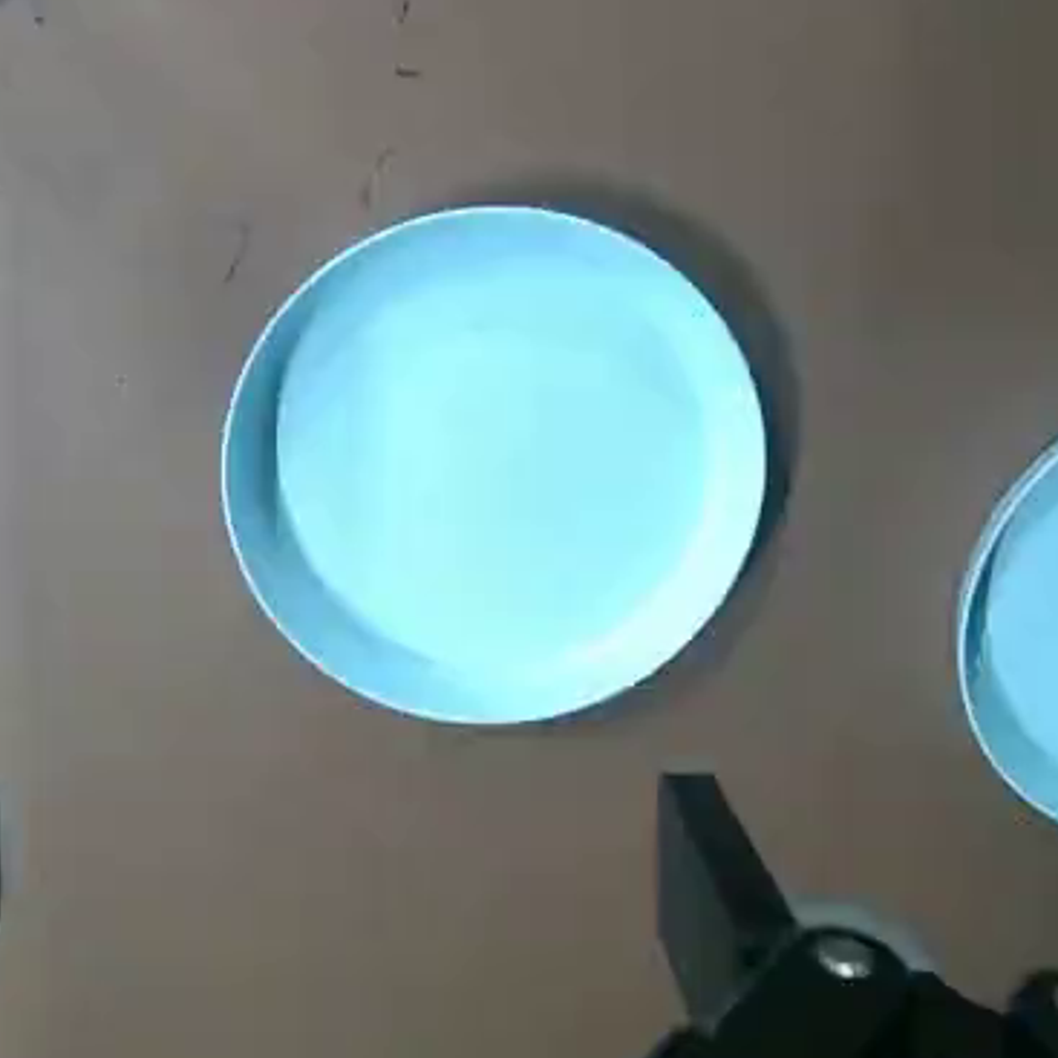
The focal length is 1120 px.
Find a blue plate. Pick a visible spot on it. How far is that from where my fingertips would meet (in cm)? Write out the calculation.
Where the fingertips would meet: pixel (334, 782), depth ≈ 15.6 cm
Blue plate: pixel (491, 479), depth ≈ 39.9 cm
Ahead = object depth - fingertip depth = 39.9 - 15.6 = 24.3 cm
Right of the fingertips ≈ 4.3 cm
Down from the fingertips ≈ -2.3 cm
Straight-line distance = √(ahead² + right² + down²) = √(24.3² + 4.3² + (-2.3)²) = 24.8 cm
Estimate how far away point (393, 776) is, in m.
0.432
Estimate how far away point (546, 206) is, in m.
0.378
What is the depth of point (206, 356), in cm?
39.1
